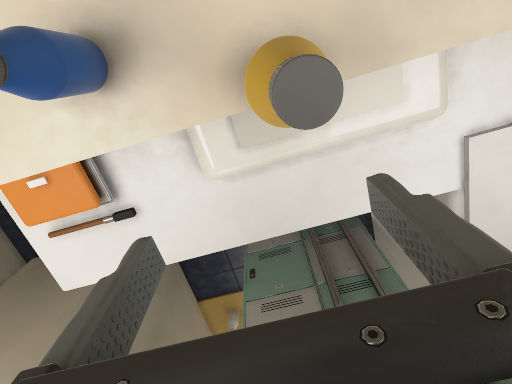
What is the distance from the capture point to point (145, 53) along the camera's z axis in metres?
0.332

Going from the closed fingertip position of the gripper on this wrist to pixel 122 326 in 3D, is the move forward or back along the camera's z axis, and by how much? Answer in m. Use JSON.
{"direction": "back", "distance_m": 0.041}

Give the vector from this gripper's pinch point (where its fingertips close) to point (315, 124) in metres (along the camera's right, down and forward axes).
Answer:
(0.027, -0.050, -0.005)

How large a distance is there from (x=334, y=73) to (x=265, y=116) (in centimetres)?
7.7

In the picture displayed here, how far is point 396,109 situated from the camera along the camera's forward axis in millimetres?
674

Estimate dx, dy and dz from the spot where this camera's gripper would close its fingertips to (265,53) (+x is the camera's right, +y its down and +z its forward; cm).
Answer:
(0.4, -10.6, 4.1)

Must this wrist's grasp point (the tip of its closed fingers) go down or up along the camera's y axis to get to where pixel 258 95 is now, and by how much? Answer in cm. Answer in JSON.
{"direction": "up", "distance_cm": 7.9}

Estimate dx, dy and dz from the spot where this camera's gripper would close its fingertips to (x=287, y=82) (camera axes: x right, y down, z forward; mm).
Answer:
(13, -68, -13)

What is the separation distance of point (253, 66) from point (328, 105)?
80 mm

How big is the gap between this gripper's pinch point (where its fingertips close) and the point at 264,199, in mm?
704

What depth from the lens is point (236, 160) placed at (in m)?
0.715

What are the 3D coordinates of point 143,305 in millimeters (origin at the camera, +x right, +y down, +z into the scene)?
(-49, 49, 129)

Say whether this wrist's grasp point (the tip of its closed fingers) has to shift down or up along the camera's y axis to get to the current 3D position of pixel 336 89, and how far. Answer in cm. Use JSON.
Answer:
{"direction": "up", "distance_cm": 6.5}

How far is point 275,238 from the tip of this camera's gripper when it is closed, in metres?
1.275

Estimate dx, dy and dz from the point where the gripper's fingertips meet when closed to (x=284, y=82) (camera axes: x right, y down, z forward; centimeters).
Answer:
(1.1, -6.8, -1.3)

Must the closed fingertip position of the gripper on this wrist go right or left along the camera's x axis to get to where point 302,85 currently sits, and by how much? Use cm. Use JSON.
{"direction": "right", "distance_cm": 2.0}

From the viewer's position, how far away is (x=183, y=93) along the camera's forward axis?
0.349 metres

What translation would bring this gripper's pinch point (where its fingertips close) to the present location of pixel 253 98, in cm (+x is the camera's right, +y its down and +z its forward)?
(-0.4, -8.1, 5.3)

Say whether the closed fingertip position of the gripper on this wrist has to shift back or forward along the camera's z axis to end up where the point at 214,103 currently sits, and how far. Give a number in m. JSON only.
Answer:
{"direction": "forward", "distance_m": 0.202}

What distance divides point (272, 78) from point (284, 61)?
0.011 m
